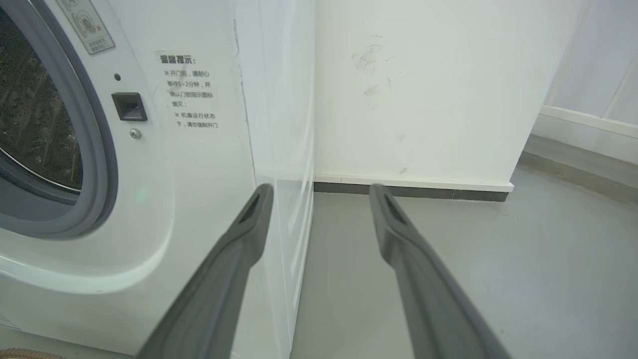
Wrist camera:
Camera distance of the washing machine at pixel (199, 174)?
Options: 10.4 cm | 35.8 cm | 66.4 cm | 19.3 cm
19.3 cm
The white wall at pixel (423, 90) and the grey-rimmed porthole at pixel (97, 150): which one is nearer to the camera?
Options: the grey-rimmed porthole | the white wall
the grey-rimmed porthole
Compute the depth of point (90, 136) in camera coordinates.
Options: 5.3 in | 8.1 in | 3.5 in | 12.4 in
8.1 in
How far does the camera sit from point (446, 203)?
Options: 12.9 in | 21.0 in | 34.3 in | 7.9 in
34.3 in
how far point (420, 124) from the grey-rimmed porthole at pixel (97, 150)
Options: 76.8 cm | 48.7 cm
76.8 cm
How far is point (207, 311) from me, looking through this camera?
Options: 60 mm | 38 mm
60 mm
